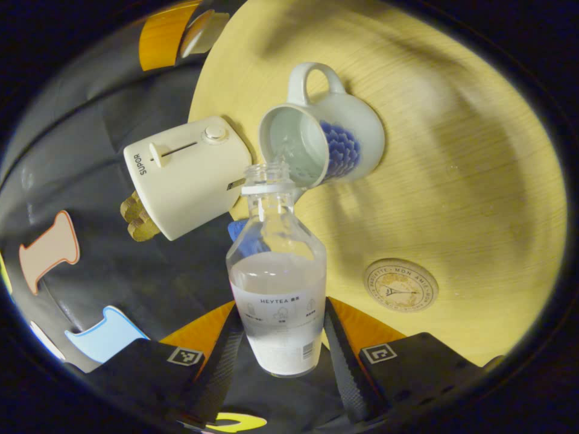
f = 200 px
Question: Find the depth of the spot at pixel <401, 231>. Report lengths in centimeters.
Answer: 17.5

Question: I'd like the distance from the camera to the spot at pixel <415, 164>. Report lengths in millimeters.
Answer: 134

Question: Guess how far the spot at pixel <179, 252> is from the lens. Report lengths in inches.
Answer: 14.0

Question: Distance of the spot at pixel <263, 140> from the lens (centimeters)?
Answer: 14.7

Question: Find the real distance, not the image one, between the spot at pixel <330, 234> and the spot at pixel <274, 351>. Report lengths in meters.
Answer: 0.181

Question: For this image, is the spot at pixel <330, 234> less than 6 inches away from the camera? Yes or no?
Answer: No

